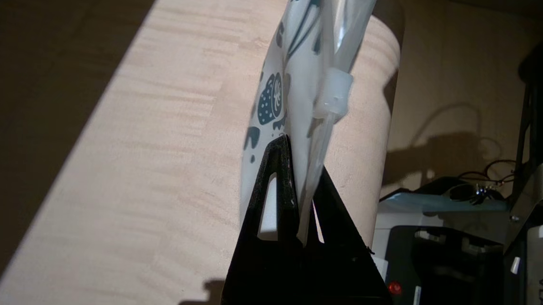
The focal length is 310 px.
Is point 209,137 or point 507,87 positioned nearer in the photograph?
point 209,137

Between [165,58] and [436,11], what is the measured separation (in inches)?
50.86

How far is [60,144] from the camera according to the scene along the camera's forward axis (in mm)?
206

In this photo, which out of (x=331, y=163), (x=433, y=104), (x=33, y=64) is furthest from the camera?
(x=433, y=104)

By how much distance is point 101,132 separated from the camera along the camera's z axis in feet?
0.691

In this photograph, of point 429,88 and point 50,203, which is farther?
point 429,88

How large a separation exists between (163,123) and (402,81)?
3.492 ft

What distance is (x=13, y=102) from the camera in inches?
8.52

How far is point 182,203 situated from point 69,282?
0.252 feet

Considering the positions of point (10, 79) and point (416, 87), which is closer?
point (10, 79)

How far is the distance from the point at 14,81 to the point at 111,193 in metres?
0.121

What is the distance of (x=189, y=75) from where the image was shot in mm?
231

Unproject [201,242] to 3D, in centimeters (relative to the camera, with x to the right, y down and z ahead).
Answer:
(-4.2, 5.4, 18.6)

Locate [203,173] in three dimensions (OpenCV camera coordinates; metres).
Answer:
(-0.045, 0.014, 0.202)

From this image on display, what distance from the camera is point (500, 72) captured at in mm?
1118

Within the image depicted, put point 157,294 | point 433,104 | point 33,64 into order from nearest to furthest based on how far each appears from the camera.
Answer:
point 157,294 < point 33,64 < point 433,104

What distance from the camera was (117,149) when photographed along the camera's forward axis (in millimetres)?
206

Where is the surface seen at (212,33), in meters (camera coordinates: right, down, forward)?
(-0.046, -0.095, 0.246)

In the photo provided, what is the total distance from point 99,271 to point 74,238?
2.7cm

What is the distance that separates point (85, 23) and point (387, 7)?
249 millimetres

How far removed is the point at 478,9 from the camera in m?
1.211

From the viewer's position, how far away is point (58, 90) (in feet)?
0.728

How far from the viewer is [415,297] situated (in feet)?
2.181
